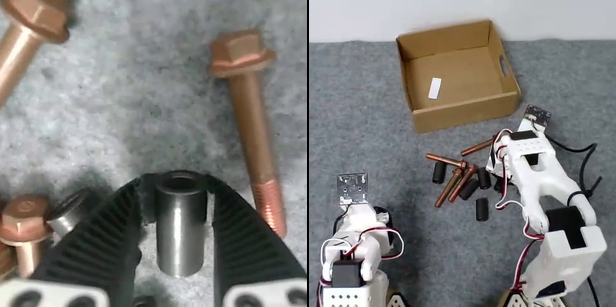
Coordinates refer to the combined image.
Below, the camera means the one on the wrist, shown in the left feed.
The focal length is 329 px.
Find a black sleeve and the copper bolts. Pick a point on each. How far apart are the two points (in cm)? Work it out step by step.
Black sleeve: at (180, 237), depth ~ 10.5 cm
Copper bolts: at (249, 126), depth ~ 9.8 cm
Offset across the image ~ 4.1 cm
Depth offset = 10.5 - 9.8 = 0.7 cm
Straight-line distance = sqrt(offset across the image**2 + depth offset**2) = sqrt(4.1**2 + 0.7**2) = 4.2 cm
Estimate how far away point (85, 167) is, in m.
0.117
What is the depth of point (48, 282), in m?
0.076
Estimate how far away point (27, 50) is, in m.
0.099
